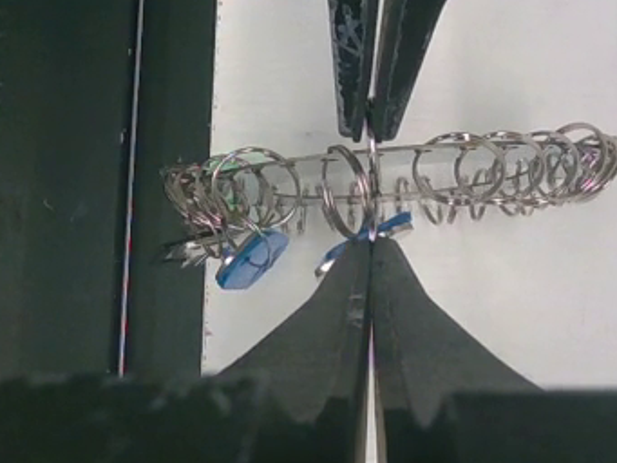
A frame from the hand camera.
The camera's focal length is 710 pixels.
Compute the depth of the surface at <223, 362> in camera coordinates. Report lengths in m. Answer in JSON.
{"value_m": 0.319}

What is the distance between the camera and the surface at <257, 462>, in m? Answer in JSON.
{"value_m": 0.038}

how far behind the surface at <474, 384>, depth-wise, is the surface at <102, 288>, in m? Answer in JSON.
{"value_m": 0.240}

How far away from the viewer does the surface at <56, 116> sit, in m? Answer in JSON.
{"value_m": 0.321}

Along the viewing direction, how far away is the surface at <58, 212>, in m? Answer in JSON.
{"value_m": 0.319}

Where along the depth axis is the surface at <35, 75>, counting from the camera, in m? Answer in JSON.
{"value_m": 0.322}

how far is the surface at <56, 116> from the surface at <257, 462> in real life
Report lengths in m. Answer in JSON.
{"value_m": 0.310}

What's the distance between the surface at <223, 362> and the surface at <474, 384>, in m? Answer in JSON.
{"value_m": 0.250}

